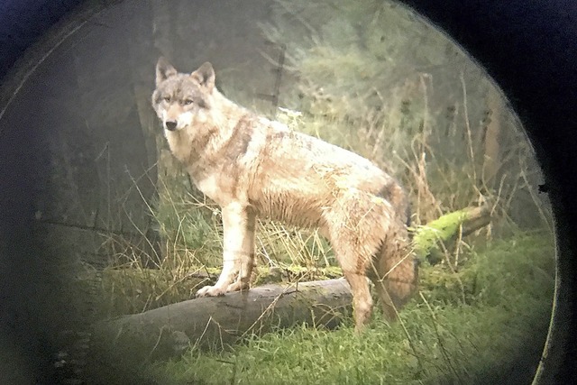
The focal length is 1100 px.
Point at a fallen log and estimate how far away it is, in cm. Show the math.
Position in the image: (263, 303)
Edge pixels: (101, 338), (488, 222)
Size in the image = √((488 − 101)² + (338 − 222)²) = 404 px
Actual size ≈ 174.4 cm
Distance from the camera = focal length × actual size ÷ size in the image = 1100 × 174.4 ÷ 404 = 474.9 cm
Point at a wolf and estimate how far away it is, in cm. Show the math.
Position in the image: (288, 189)
Edge pixels: (152, 95), (415, 284)
Size in the image = √((415 − 152)² + (284 − 95)²) = 324 px
Actual size ≈ 138.2 cm
Distance from the camera = focal length × actual size ÷ size in the image = 1100 × 138.2 ÷ 324 = 469.2 cm
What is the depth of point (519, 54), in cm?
488.3
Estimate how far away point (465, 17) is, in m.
4.848
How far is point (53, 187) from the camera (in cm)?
477.3
